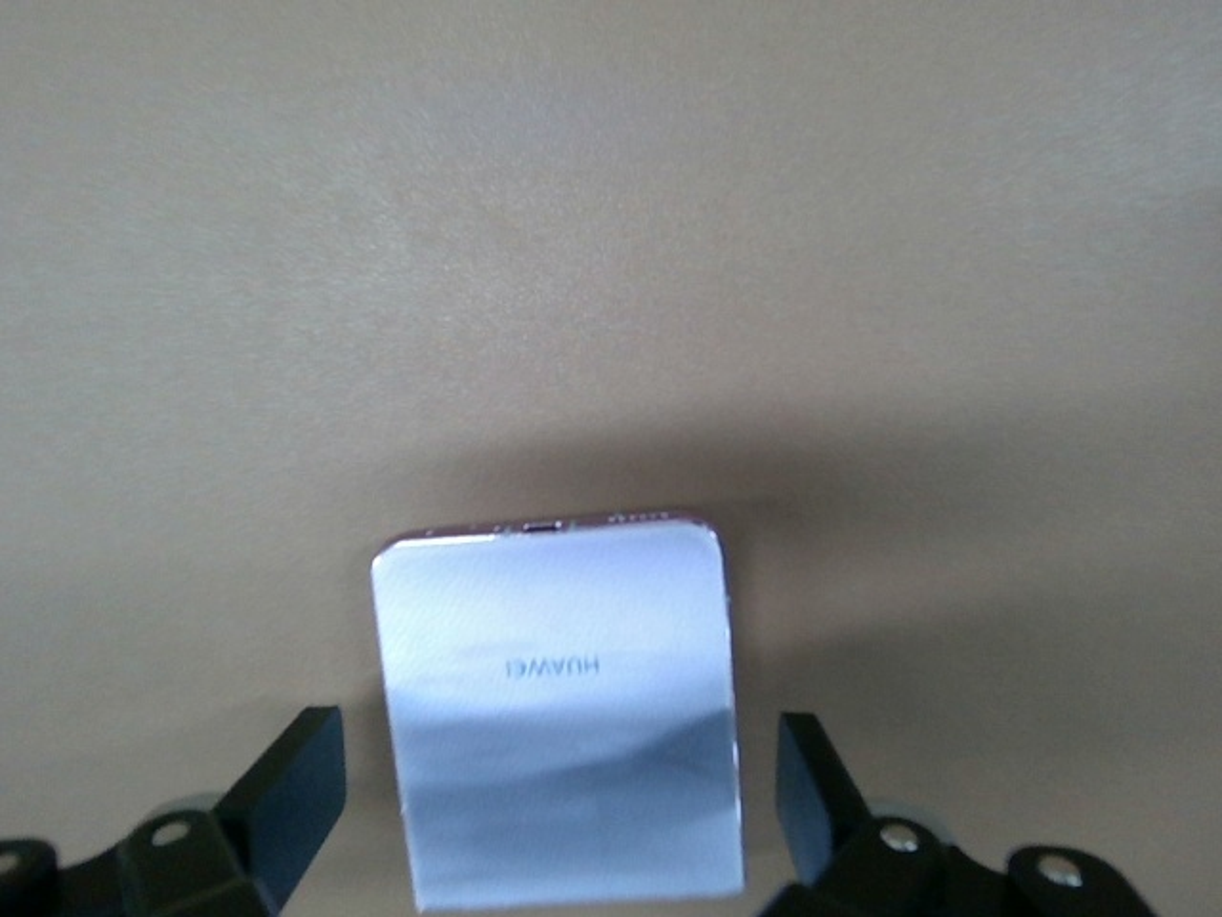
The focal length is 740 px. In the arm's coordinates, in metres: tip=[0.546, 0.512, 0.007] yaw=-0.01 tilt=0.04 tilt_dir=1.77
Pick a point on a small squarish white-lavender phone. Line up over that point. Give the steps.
Small squarish white-lavender phone: pixel (558, 717)
Spot straight below the gripper: (567, 730)
Offset right in the image ≈ -0.001 m
Offset up in the image ≈ 0.006 m
Image right, in the arm's axes = (cos(yaw), sin(yaw)) = (cos(-0.01), sin(-0.01)) = (1.000, -0.010)
Image up, in the arm's axes = (-sin(yaw), cos(yaw)) = (0.010, 1.000)
Move = offset right × image right + offset up × image up = -0.001 × (1.000, -0.010) + 0.006 × (0.010, 1.000) = (-0.001, 0.006) m
New position = tip + move = (0.546, 0.512) + (-0.001, 0.006) = (0.545, 0.518) m
Length of the move = √((-0.001)² + 0.006²) = 0.006 m
Already lined up (within 0.02 m)? 0.006 < 0.02, so yes
